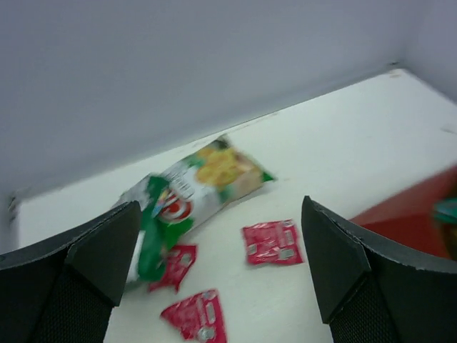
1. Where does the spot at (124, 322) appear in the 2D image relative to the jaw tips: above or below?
below
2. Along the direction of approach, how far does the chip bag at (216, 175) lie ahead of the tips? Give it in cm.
26.9 cm
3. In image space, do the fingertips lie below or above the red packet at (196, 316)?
above
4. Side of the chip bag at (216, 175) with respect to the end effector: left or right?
left
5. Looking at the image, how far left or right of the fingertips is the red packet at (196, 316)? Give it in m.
0.051 m to the left
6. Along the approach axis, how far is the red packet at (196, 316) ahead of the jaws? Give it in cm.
4.6 cm
